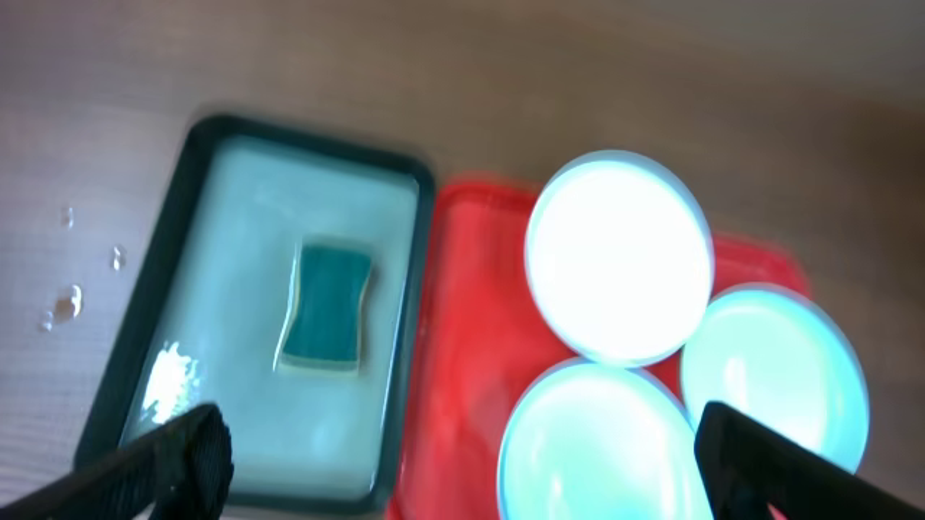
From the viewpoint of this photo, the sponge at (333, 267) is 347 mm away.
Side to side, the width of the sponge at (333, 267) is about 49 mm.
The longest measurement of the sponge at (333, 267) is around 90 mm.
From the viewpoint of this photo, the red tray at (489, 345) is 392 mm away.
